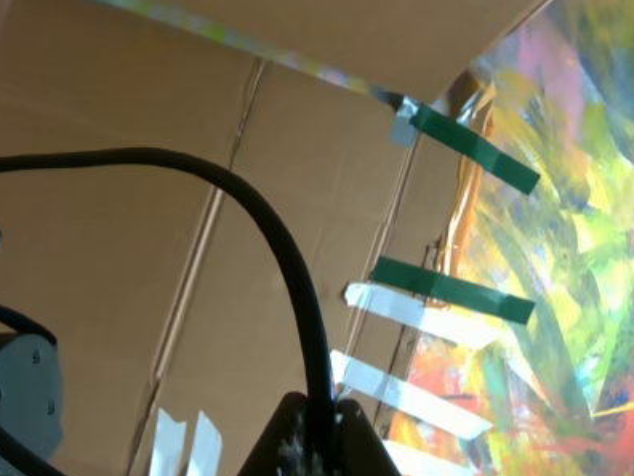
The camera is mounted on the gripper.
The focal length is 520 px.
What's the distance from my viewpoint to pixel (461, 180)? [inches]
37.2
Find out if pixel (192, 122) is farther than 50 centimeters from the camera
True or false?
True
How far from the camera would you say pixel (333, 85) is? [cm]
93.7
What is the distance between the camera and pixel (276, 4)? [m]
0.739
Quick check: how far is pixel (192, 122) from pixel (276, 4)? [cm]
27.6
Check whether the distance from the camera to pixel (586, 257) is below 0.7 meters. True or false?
False
